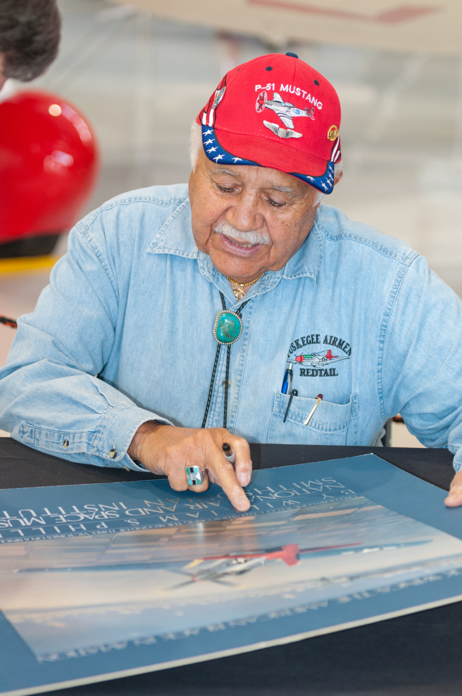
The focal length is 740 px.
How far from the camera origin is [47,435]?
1.10m

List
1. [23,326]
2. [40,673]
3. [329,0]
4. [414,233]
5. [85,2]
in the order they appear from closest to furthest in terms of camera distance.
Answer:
[40,673] < [23,326] < [329,0] < [414,233] < [85,2]

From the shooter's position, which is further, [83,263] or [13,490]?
[83,263]

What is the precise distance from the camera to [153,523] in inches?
33.8

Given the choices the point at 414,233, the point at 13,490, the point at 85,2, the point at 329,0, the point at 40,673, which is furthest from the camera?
the point at 85,2

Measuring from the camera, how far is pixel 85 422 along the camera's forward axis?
1087 millimetres

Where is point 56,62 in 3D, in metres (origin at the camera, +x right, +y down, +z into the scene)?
(-3.26, -5.34, 13.85)

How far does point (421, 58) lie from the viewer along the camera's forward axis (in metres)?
22.4

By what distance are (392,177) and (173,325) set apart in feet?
29.4

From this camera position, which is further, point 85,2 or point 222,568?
point 85,2

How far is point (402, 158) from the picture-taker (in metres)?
11.7

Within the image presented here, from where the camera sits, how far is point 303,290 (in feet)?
4.50

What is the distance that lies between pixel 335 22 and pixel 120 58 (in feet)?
44.6

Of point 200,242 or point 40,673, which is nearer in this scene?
point 40,673

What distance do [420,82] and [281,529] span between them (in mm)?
22172

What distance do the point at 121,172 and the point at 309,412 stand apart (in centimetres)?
823

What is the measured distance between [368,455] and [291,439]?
0.23 m

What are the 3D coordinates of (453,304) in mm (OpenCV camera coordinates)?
(398, -78, 1321)

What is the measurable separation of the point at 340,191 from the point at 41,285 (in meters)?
4.79

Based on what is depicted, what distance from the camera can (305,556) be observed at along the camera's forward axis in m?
0.79

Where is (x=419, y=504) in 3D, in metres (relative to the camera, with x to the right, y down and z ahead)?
(0.24, 0.20, 0.95)

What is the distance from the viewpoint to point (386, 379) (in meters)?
1.37

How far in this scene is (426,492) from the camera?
992 mm
